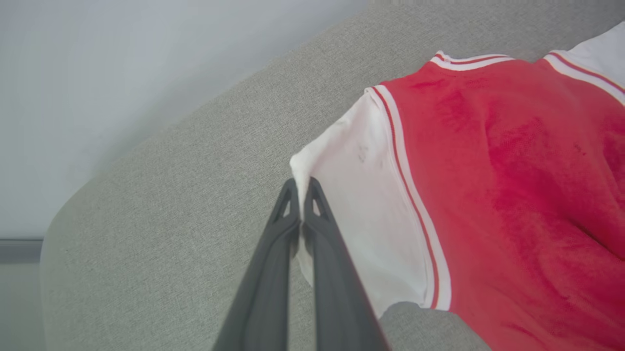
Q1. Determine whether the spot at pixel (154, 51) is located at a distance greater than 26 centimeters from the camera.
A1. yes

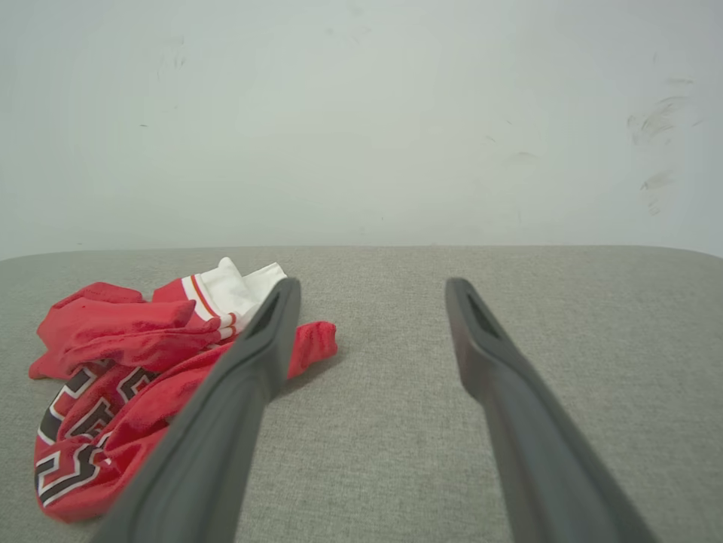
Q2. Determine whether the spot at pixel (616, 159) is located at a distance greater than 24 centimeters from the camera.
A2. yes

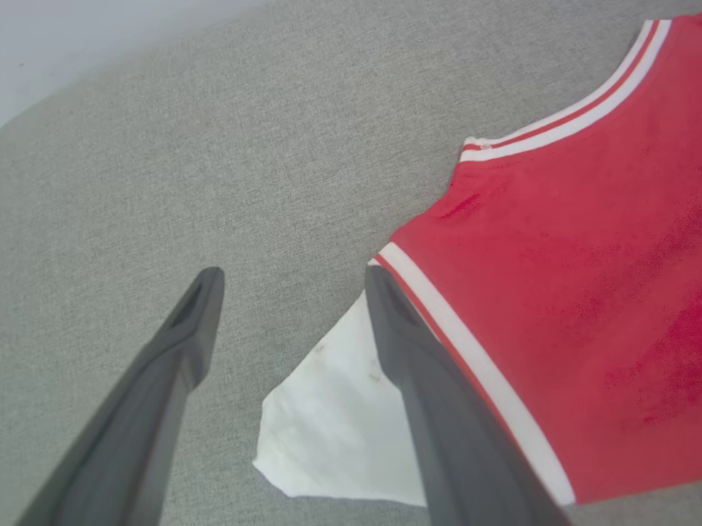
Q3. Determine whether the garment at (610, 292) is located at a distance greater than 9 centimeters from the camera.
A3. yes

